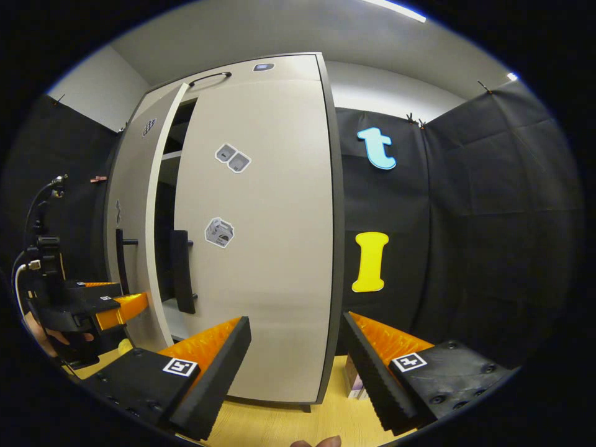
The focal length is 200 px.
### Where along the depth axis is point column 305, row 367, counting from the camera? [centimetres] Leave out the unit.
26.1

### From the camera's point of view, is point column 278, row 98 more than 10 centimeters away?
Yes

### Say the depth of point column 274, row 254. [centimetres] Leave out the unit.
26.6

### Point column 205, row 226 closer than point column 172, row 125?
Yes

